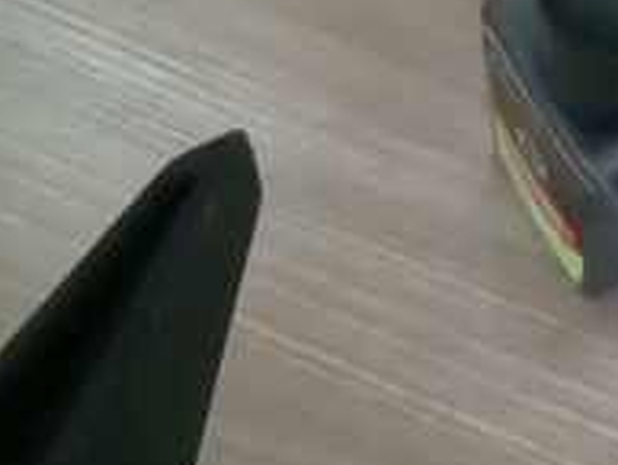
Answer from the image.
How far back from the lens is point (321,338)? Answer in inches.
13.1 inches
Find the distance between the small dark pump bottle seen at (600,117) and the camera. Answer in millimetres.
218 millimetres
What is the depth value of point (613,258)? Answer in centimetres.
26.3 centimetres
